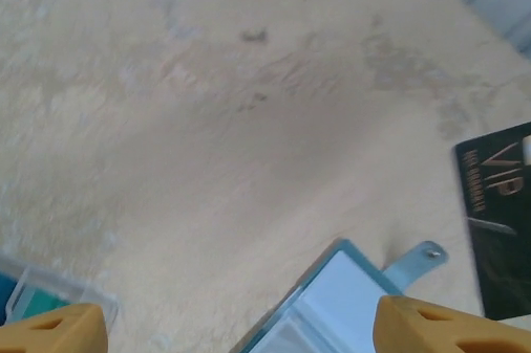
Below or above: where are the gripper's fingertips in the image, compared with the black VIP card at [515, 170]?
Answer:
Below
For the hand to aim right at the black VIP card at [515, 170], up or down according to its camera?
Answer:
Up
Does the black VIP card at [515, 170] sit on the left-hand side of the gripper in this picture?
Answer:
No
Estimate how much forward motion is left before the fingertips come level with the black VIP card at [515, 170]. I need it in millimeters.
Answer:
~56 millimetres
